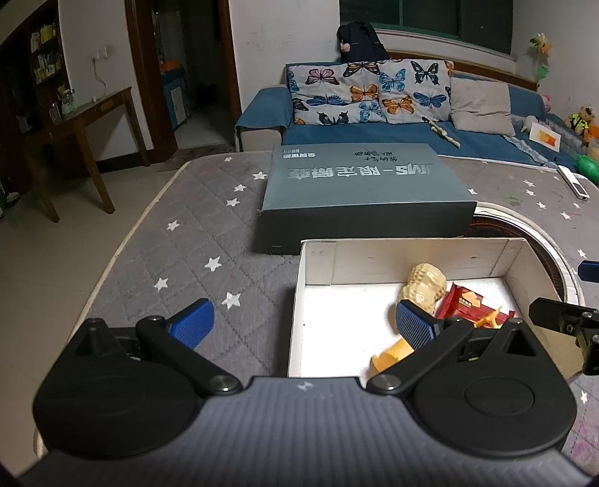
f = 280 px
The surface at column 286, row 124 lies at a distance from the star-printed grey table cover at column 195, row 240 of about 112.8cm.
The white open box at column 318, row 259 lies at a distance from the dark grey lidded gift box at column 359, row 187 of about 11.5cm.
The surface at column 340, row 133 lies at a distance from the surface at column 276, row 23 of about 98.5cm.
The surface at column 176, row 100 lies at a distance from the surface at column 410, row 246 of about 331.4cm.
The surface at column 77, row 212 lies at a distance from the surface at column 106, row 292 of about 218.0cm.
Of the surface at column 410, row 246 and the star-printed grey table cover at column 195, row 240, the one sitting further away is the star-printed grey table cover at column 195, row 240.
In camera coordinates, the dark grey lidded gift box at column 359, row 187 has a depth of 34.1cm.
